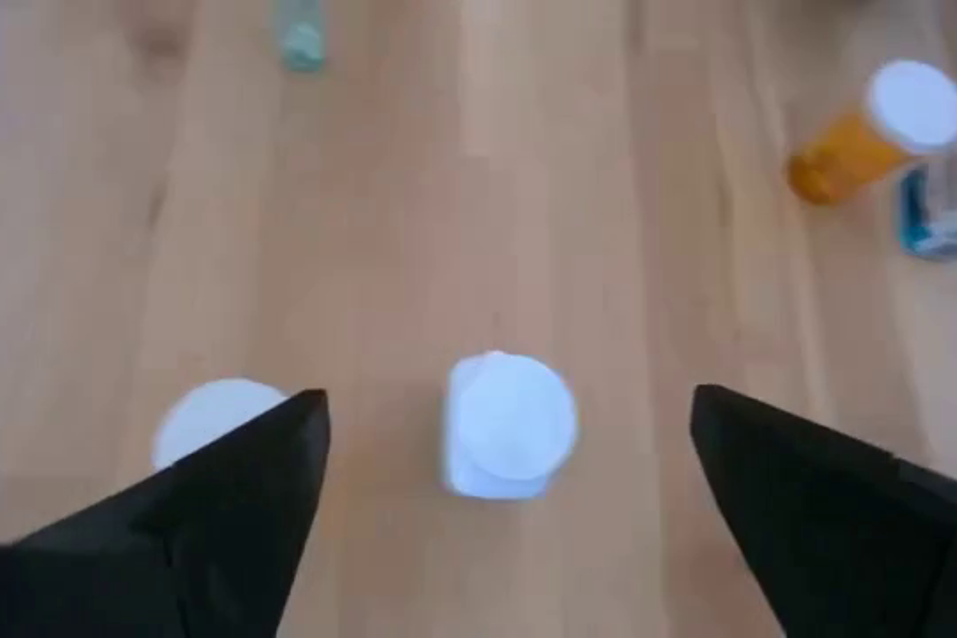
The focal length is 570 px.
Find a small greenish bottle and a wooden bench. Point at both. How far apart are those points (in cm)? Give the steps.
Small greenish bottle: at (302, 36), depth: about 28.9 cm
Wooden bench: at (424, 195), depth: about 28.8 cm
Offset across the image: about 10.3 cm
Depth offset = 28.9 - 28.8 = 0.1 cm
Total distance = sqrt(offset across the image^2 + depth offset^2) = sqrt(10.3^2 + 0.1^2) = 10.3 cm
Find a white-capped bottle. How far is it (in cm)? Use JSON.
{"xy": [511, 426], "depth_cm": 17.7}
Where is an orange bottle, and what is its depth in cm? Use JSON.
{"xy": [874, 132], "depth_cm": 25.9}
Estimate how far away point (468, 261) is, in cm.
28.1
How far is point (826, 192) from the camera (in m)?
0.305
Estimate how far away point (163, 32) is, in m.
0.297
